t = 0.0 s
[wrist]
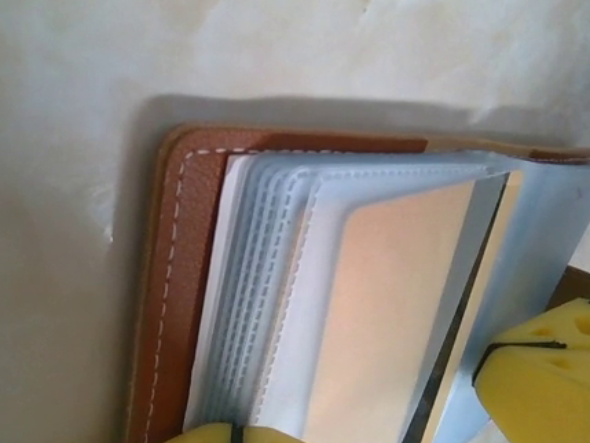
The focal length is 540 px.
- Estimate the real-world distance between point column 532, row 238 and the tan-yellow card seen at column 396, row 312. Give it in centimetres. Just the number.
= 5.6
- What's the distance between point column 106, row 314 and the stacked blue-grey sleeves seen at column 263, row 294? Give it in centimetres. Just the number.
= 2.3
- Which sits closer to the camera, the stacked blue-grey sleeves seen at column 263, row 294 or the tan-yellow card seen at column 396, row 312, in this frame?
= stacked blue-grey sleeves
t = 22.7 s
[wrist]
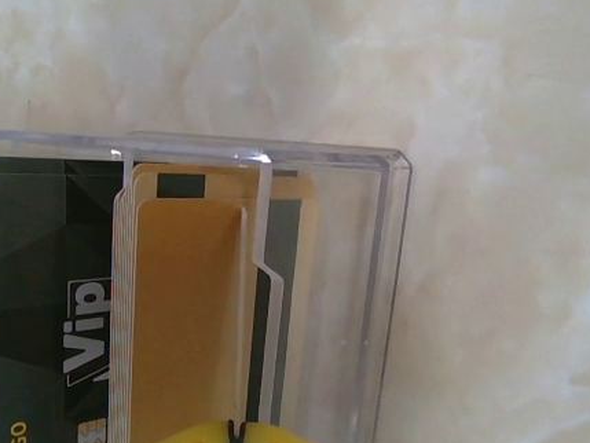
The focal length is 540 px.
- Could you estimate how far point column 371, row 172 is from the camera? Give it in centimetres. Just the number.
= 14.9
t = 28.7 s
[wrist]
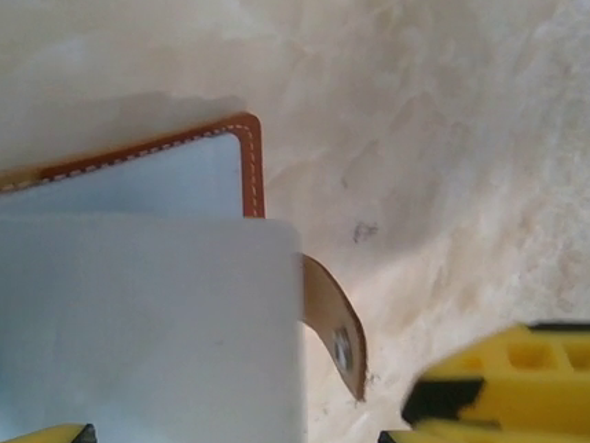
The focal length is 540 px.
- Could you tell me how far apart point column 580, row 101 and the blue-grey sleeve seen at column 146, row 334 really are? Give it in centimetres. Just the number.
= 31.0
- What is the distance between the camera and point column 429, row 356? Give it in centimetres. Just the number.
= 26.5
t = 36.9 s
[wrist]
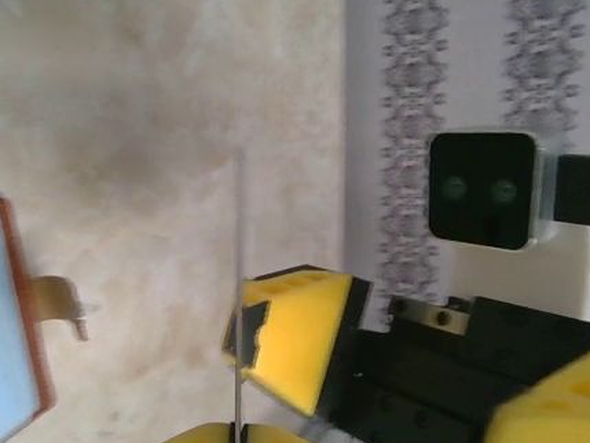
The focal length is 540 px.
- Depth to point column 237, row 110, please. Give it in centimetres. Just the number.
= 41.5
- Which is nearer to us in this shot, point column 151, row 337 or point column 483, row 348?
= point column 483, row 348
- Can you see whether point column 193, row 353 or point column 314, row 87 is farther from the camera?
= point column 314, row 87
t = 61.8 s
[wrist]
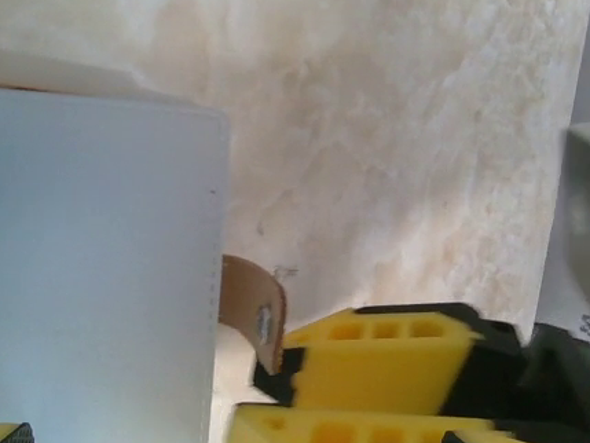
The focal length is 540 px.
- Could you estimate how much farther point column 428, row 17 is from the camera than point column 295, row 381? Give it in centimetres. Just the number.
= 9.4
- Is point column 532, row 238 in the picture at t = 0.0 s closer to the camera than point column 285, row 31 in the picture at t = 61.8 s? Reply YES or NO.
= YES
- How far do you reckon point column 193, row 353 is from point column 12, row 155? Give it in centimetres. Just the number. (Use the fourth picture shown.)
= 19.5
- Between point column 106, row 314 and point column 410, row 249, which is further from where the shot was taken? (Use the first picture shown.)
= point column 410, row 249
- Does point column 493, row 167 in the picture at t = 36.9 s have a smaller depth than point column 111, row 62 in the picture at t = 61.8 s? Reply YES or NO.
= NO
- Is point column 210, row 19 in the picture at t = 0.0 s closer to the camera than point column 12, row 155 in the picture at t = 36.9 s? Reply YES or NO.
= YES
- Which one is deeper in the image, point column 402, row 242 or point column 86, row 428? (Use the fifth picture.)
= point column 402, row 242
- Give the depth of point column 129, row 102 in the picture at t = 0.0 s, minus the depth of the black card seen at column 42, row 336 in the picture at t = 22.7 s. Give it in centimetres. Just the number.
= -6.6
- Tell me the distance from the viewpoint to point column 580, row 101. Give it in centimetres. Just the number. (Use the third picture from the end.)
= 34.8
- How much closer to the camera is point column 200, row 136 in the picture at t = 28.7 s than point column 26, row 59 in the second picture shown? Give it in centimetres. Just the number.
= 8.0
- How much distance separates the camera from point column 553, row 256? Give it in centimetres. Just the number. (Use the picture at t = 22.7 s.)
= 13.2
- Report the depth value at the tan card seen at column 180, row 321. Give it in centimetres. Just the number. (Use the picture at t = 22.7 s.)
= 12.4
